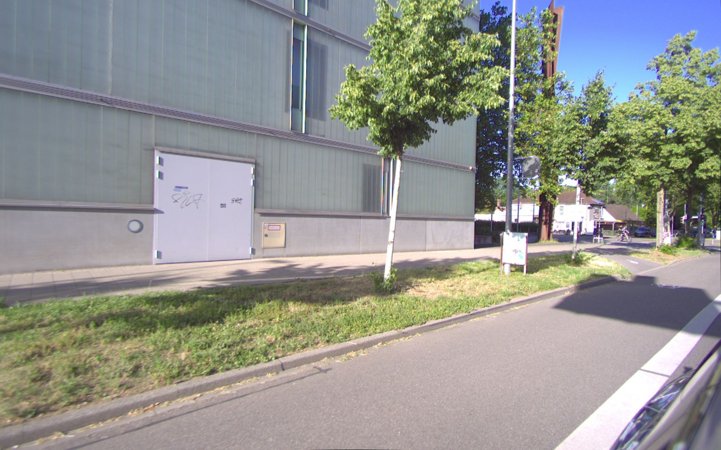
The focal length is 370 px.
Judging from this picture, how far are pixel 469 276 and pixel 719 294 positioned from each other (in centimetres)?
551

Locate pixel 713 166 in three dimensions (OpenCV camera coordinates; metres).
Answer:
(16.60, -2.43, 17.29)

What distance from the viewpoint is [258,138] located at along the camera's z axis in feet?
36.1

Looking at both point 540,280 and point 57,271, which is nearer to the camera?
point 57,271

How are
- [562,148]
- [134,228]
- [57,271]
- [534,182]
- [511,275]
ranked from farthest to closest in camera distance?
[534,182] → [562,148] → [511,275] → [134,228] → [57,271]

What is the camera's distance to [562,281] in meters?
9.18

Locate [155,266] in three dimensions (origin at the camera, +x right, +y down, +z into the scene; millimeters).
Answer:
(-4620, 1025, 8600)

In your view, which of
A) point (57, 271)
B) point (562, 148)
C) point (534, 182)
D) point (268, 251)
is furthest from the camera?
point (534, 182)

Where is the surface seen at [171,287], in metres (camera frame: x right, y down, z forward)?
(-3.29, 1.14, 6.64)

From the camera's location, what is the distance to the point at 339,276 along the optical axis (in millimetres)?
8558

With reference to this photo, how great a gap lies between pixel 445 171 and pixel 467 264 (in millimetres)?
6841

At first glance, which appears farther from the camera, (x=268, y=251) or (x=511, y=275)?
(x=268, y=251)

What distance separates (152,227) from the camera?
29.9ft

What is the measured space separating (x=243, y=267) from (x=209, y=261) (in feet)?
4.24

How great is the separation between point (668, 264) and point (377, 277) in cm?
1520

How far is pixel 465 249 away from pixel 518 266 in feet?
16.2

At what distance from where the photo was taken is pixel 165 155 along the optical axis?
30.3 feet

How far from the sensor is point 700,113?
1820 cm

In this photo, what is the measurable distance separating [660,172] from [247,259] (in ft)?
72.0

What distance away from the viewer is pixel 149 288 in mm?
6363

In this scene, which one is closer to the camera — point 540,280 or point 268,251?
point 540,280

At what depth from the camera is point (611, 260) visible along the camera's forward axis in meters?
15.1

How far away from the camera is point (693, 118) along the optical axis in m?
17.4
